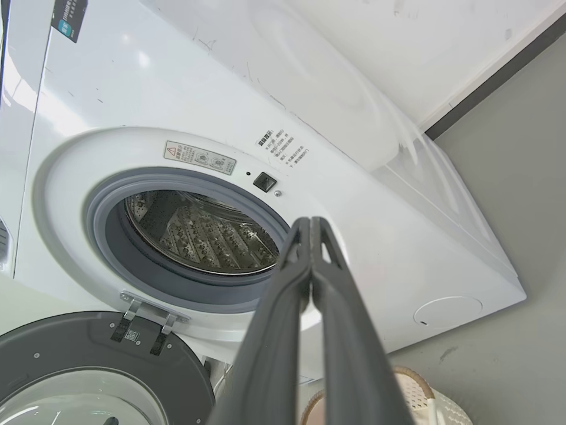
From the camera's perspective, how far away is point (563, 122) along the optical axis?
0.551 meters

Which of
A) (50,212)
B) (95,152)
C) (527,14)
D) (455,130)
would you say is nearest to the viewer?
(95,152)

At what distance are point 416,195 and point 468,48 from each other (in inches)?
24.02

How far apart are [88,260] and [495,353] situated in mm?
729

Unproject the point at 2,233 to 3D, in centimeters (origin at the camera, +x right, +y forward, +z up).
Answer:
(-45.4, 48.5, -3.4)

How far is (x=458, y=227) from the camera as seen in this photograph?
415 millimetres

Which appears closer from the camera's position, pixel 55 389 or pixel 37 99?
pixel 37 99

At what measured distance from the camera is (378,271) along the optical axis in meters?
0.425

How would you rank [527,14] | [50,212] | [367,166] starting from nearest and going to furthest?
1. [367,166]
2. [50,212]
3. [527,14]

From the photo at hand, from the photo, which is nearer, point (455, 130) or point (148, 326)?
point (148, 326)

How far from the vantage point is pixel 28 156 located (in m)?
0.364

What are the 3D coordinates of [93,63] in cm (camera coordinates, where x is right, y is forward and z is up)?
(-17.6, 27.5, 13.8)

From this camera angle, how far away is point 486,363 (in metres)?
0.469

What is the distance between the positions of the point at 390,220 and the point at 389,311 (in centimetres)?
22.3

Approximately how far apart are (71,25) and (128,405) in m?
0.574

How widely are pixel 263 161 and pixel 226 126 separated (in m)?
0.053

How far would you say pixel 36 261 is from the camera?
520mm

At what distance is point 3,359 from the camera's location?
0.465 metres

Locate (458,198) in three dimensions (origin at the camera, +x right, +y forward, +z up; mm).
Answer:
(354, 553, 28)

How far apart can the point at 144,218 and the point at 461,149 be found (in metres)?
0.833

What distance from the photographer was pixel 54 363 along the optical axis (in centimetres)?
49.9

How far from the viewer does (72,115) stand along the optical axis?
12.43 inches
